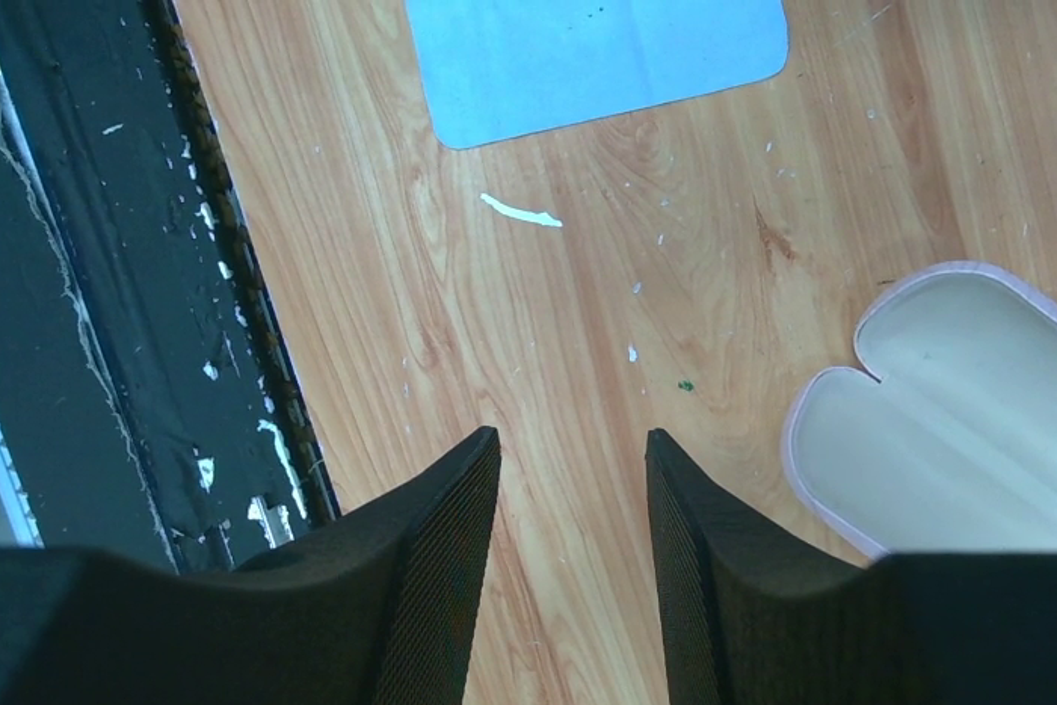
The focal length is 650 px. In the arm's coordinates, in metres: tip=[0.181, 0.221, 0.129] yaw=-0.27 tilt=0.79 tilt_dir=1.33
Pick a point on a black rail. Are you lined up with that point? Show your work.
Black rail: pixel (100, 302)
Spot straight below the gripper: (591, 385)
Gap right in the image ~ -0.205 m
Gap up in the image ~ 0.033 m
Image right, in the arm's axes = (cos(yaw), sin(yaw)) = (cos(-0.27), sin(-0.27)) = (0.964, -0.267)
Image up, in the arm's axes = (-sin(yaw), cos(yaw)) = (0.267, 0.964)
Move = gap right * image right + gap up * image up = -0.205 * (0.964, -0.267) + 0.033 * (0.267, 0.964) = (-0.189, 0.087) m
Target = tip + move = (0.181, 0.221) + (-0.189, 0.087) = (-0.008, 0.308) m
Length of the move = sqrt((-0.189)**2 + 0.087**2) = 0.208 m
Lined up (within 0.02 m)? 0.208 >= 0.02, so no
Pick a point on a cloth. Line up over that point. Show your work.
Cloth: pixel (598, 53)
Spot straight below the gripper: (591, 385)
Gap right in the image ~ 0.004 m
Gap up in the image ~ 0.130 m
Image right, in the arm's axes = (cos(yaw), sin(yaw)) = (cos(-0.27), sin(-0.27)) = (0.964, -0.267)
Image up, in the arm's axes = (-sin(yaw), cos(yaw)) = (0.267, 0.964)
Move = gap right * image right + gap up * image up = 0.004 * (0.964, -0.267) + 0.130 * (0.267, 0.964) = (0.039, 0.124) m
Target = tip + move = (0.181, 0.221) + (0.039, 0.124) = (0.220, 0.345) m
Length of the move = sqrt(0.039**2 + 0.124**2) = 0.130 m
Lined up to begin with (within 0.02 m)? 0.130 >= 0.02, so no
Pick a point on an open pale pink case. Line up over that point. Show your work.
Open pale pink case: pixel (1021, 431)
Spot straight below the gripper: (591, 385)
Gap right in the image ~ 0.167 m
Gap up in the image ~ -0.016 m
Image right, in the arm's axes = (cos(yaw), sin(yaw)) = (cos(-0.27), sin(-0.27)) = (0.964, -0.267)
Image up, in the arm's axes = (-sin(yaw), cos(yaw)) = (0.267, 0.964)
Move = gap right * image right + gap up * image up = 0.167 * (0.964, -0.267) + (-0.016) * (0.267, 0.964) = (0.157, -0.060) m
Target = tip + move = (0.181, 0.221) + (0.157, -0.060) = (0.338, 0.161) m
Length of the move = sqrt(0.157**2 + (-0.060)**2) = 0.168 m
Lined up to begin with (within 0.02 m)? 0.168 >= 0.02, so no
